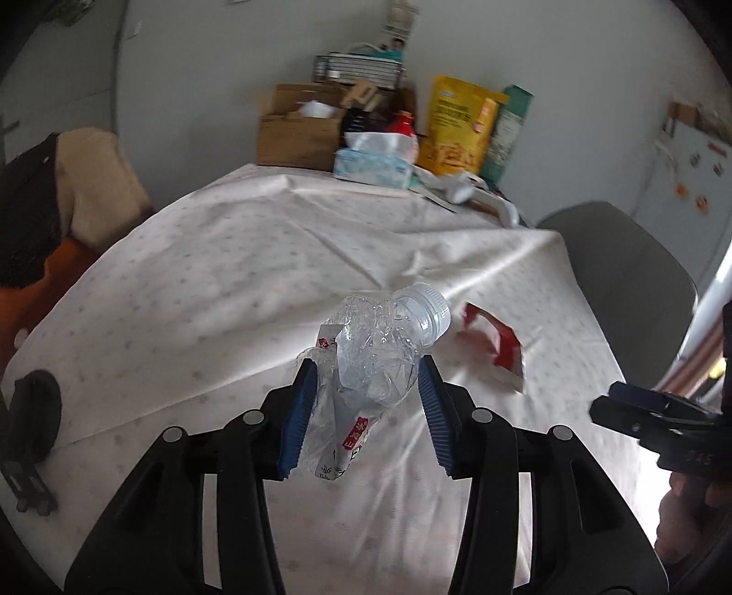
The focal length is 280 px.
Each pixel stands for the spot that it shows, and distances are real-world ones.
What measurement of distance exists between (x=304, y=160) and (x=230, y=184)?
175 millimetres

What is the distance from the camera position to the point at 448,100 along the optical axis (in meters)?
0.593

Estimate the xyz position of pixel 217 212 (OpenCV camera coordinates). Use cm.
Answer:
(-20.4, -11.2, 34.0)

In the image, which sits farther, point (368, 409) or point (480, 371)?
point (480, 371)

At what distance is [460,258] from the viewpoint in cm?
34.7

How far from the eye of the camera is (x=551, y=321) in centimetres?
29.9

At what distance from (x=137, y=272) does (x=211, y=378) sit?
172mm

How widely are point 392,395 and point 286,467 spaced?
0.050m

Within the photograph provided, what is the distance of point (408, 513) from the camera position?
130mm

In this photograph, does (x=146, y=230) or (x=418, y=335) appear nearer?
(x=418, y=335)

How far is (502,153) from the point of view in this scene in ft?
2.499

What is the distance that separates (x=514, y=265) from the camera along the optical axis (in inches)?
15.05

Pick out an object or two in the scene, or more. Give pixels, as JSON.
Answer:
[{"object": "crushed clear plastic bottle", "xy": [375, 353]}, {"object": "wrapper", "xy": [497, 343]}]

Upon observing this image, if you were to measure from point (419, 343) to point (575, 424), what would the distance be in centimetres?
21.3

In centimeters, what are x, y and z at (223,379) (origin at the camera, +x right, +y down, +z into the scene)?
(-9.9, 6.0, 17.2)

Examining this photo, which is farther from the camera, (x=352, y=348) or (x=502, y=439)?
(x=352, y=348)

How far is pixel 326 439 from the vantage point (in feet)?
0.334

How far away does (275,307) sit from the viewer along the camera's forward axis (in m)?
0.234
